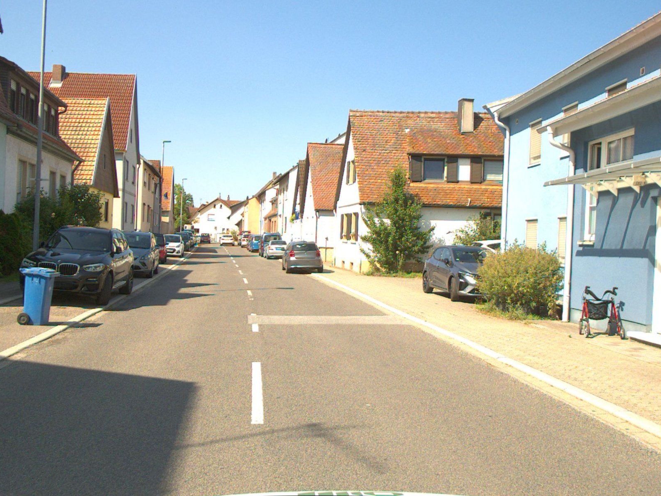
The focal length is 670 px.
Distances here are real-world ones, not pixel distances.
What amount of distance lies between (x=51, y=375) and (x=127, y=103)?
4126 cm

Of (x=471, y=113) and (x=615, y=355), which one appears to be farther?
(x=471, y=113)

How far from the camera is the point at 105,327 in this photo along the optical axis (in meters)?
11.9

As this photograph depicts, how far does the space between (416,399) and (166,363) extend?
3.42 metres

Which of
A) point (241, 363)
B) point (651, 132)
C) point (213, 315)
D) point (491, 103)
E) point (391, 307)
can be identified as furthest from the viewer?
point (491, 103)

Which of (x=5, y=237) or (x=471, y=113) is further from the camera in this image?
(x=471, y=113)

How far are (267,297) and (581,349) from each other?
33.4 feet

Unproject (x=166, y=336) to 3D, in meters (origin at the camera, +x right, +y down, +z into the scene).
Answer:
(-2.70, 1.38, 10.92)

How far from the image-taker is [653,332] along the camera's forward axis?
10.8 metres

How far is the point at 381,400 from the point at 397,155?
1040 inches

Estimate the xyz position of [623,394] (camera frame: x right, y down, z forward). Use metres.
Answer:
(3.01, 1.43, 6.94)

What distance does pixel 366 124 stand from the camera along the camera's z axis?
1321 inches

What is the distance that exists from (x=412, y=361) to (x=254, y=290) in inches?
482

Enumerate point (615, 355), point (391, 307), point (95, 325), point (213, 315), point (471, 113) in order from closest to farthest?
1. point (615, 355)
2. point (95, 325)
3. point (213, 315)
4. point (391, 307)
5. point (471, 113)

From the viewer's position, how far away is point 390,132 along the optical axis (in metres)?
33.1

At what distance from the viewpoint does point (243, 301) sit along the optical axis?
17.3 meters

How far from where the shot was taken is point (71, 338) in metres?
10.6

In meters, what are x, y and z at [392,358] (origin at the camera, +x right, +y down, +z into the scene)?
(0.84, 1.44, 9.15)

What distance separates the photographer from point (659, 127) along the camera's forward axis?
10.9m

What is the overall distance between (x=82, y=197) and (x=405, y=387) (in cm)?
2285

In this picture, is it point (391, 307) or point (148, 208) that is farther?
point (148, 208)

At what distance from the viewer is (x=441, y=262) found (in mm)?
19310

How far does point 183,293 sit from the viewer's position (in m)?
19.3
